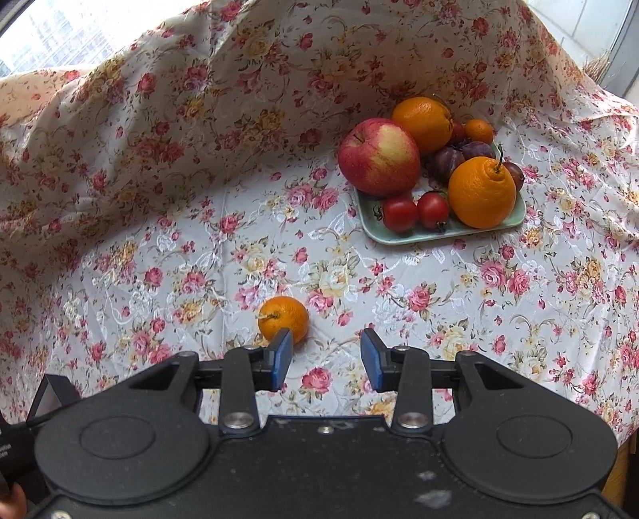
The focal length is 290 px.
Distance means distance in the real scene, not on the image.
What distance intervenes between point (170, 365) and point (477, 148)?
328 millimetres

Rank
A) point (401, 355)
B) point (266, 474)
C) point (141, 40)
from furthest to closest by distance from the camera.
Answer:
point (141, 40) > point (401, 355) > point (266, 474)

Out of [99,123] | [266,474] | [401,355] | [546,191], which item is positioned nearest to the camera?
[266,474]

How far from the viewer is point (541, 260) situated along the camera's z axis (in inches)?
10.06

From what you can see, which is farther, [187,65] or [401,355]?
[187,65]

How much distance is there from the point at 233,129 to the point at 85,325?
0.992ft

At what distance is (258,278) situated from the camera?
280 mm

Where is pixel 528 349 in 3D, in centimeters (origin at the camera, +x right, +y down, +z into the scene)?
(19.0, 8.3, 22.7)

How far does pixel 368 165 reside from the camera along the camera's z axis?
24.2 centimetres

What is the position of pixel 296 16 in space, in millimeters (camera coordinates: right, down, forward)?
(-29, -226, 206)

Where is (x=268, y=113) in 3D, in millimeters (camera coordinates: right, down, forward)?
(-62, -152, 278)

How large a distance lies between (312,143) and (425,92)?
0.146 m

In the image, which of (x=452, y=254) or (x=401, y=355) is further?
(x=452, y=254)

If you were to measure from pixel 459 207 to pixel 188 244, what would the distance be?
279 millimetres

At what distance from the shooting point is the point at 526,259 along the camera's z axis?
0.847 ft

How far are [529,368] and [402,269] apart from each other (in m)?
0.160

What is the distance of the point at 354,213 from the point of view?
0.291m

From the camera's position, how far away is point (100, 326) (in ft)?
0.904

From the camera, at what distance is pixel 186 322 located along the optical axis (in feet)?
0.884

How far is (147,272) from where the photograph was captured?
0.294m

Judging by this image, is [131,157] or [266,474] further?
[131,157]

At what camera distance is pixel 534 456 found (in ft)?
0.122

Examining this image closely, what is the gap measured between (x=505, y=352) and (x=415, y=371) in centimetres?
21.1
